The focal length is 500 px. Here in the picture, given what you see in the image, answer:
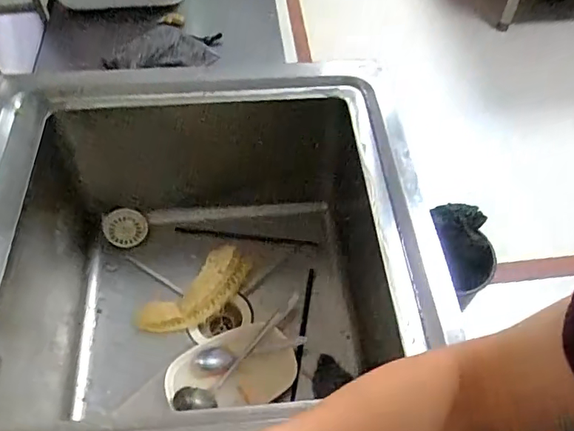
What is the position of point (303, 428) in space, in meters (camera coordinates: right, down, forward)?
(0.012, 0.157, 0.372)

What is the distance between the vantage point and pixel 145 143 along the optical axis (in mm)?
840

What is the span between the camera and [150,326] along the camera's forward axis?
813 mm

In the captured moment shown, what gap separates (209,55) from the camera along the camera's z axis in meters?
1.035

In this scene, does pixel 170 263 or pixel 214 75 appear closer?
pixel 214 75

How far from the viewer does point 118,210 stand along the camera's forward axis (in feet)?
3.037

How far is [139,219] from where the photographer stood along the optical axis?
36.79 inches

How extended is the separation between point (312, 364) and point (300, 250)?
0.658 ft

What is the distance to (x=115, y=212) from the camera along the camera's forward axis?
0.924m

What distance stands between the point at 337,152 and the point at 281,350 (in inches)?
13.84

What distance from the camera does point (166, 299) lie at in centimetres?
84.7

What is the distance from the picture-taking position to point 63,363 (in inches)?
29.73

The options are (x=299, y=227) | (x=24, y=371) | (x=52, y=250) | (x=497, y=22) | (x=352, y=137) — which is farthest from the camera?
(x=497, y=22)

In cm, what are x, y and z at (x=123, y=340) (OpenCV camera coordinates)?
(-26.3, 20.0, 80.7)

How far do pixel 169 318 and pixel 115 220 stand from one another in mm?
228

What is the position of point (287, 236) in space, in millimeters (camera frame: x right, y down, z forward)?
(1, 40, 960)

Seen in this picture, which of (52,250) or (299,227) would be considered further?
(299,227)

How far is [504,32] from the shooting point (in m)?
1.959

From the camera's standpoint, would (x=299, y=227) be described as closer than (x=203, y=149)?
No

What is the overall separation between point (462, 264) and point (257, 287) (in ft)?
1.993

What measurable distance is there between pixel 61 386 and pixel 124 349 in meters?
0.112

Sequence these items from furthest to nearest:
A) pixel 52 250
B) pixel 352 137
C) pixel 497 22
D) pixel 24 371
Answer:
pixel 497 22 > pixel 352 137 > pixel 52 250 > pixel 24 371

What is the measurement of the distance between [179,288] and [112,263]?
12.9 centimetres
